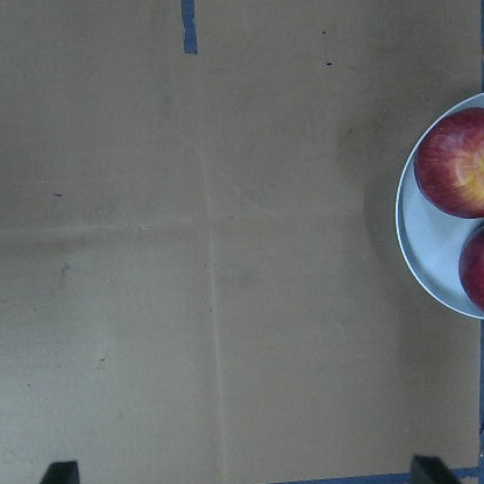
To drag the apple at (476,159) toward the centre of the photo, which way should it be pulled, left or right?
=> left
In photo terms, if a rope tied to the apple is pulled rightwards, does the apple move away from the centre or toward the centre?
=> away from the centre
